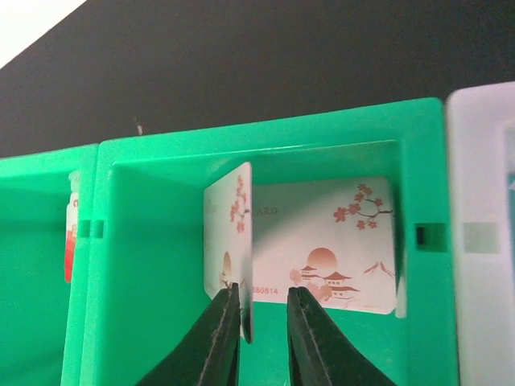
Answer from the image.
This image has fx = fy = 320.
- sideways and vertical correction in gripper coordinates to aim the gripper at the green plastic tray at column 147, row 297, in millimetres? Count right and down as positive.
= (-48, 24)
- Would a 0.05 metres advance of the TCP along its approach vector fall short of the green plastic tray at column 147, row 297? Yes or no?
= no
